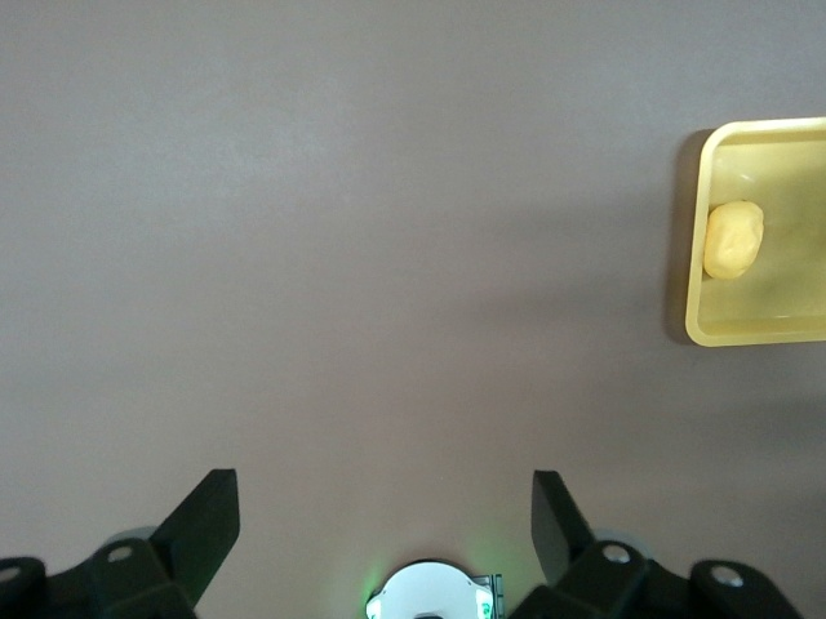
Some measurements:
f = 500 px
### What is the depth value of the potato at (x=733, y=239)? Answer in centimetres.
Approximately 57 cm.

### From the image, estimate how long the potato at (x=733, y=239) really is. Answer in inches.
Approximately 3 in.

